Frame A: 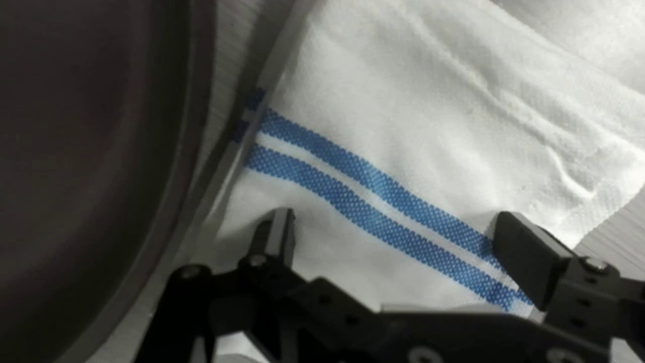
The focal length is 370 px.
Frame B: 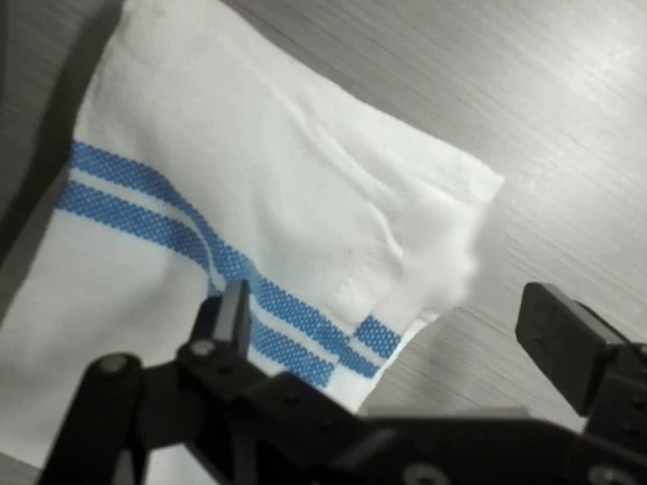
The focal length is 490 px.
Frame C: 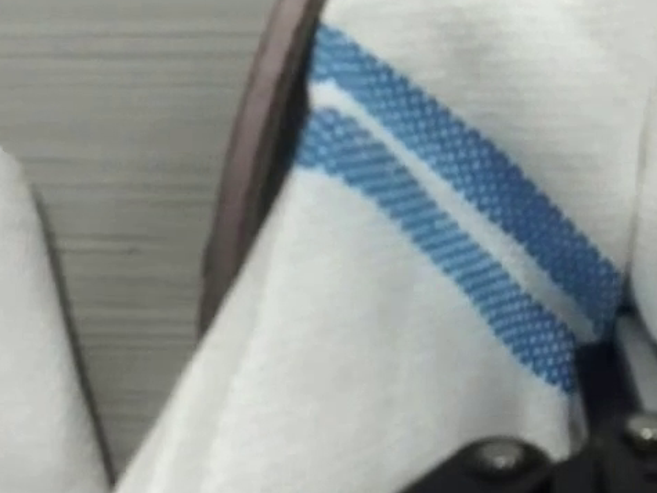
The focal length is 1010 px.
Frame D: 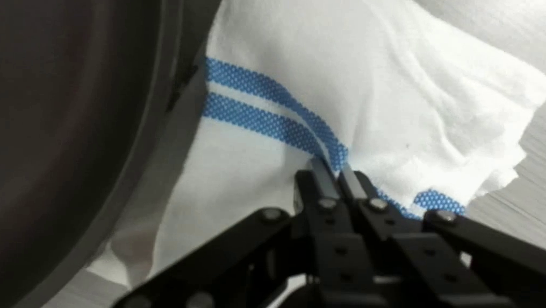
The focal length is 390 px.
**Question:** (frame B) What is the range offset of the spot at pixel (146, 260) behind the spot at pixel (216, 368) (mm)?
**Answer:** About 69 mm.

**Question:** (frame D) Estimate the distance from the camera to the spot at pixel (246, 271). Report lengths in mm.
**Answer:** Looks like 102 mm.

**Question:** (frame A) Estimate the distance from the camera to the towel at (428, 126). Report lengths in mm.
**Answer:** The camera is 152 mm from the towel at (428, 126).

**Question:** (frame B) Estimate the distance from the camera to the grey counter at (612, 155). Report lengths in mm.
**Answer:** 213 mm, roughly.

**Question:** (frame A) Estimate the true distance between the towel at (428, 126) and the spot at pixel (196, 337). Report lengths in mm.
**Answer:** approx 115 mm

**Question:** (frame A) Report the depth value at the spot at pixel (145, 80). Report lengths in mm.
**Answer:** Close to 150 mm.

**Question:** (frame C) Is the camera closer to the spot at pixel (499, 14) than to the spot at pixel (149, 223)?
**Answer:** Yep

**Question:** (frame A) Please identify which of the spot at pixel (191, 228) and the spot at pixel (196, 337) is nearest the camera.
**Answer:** The spot at pixel (196, 337) is closer.

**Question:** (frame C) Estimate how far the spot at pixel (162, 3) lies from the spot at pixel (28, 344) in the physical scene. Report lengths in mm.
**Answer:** 79 mm or so.

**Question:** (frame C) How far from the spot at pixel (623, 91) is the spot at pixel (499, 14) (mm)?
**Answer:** They're about 21 mm apart.

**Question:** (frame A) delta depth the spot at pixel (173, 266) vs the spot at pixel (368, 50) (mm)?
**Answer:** Roughly 27 mm.

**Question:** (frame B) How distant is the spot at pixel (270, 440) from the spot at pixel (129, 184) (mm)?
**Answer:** My estimate is 114 mm.

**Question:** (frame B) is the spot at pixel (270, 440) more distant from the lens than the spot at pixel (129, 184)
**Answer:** Nope

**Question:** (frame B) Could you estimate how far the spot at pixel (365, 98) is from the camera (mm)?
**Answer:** It's about 192 mm away.

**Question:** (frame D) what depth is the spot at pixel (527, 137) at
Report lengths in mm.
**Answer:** That's 207 mm.

